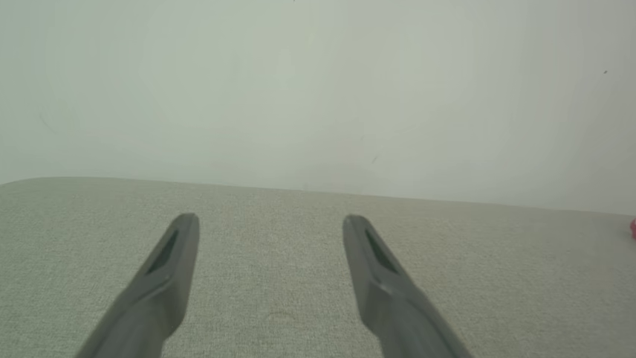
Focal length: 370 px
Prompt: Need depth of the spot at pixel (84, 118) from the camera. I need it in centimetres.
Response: about 56.5 centimetres

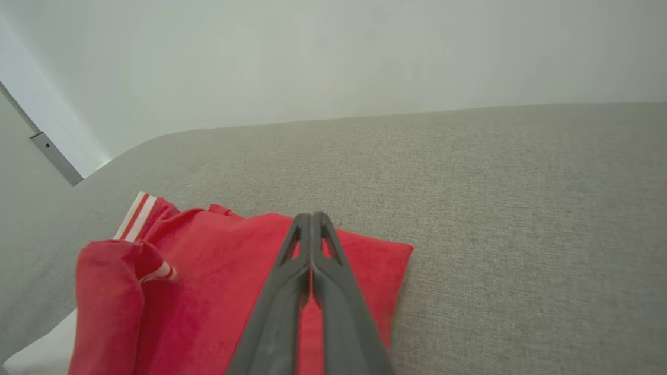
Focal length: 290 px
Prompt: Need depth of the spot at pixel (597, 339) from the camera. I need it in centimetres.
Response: about 13.1 centimetres

